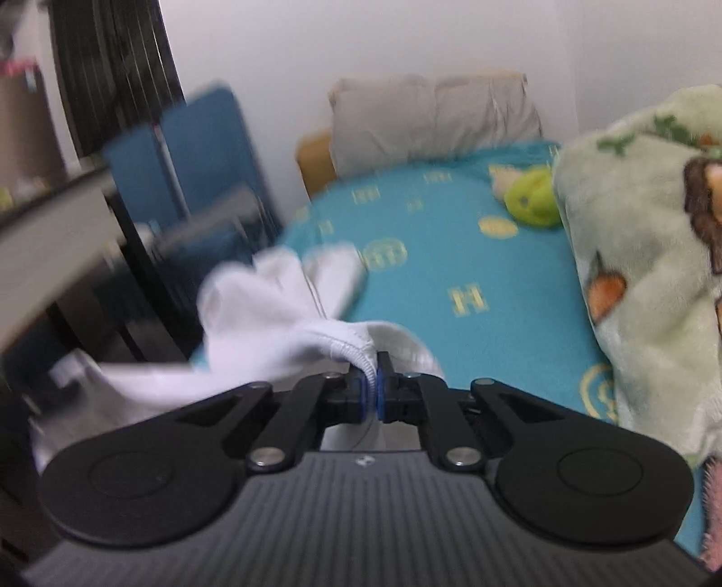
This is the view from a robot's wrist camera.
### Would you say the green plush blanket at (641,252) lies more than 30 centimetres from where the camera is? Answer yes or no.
No.

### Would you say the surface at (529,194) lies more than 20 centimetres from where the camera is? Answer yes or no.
Yes.

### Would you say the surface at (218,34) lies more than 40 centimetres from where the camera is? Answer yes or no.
Yes.

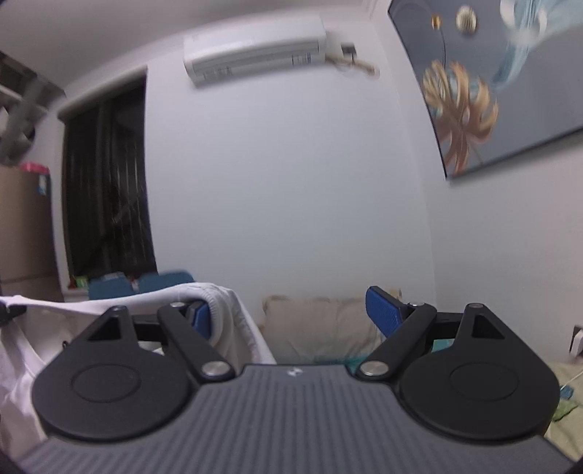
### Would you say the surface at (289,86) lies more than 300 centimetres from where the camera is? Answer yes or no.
No.

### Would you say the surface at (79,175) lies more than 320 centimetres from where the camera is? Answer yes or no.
No.

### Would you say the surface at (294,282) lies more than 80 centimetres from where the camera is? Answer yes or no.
Yes.

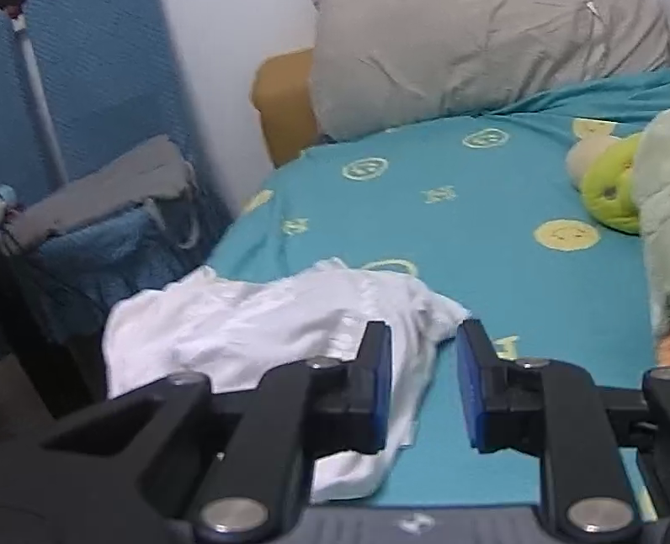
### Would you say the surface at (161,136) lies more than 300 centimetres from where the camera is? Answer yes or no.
No.

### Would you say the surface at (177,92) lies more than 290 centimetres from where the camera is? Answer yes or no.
No.

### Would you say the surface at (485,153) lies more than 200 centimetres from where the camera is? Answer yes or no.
No.

